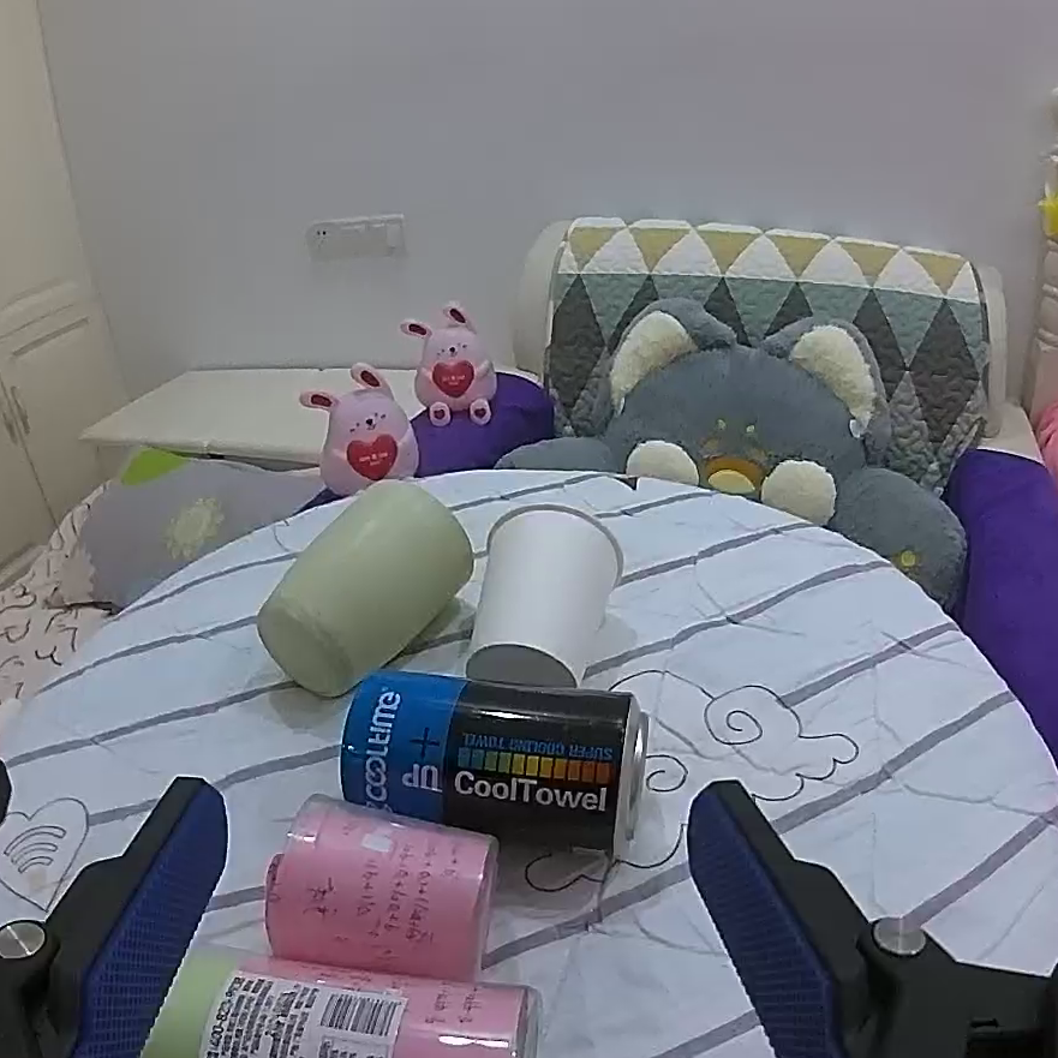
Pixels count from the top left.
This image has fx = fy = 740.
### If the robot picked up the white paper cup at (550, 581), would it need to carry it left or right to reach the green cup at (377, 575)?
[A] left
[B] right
A

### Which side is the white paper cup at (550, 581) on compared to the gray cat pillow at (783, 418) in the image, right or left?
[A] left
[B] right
A

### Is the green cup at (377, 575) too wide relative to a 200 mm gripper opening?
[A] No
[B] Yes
A

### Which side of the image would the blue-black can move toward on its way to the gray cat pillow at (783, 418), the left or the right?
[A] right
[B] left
A

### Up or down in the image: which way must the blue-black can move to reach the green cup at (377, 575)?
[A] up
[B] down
A

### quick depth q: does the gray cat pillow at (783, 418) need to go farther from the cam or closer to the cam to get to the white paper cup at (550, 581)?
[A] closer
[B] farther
A

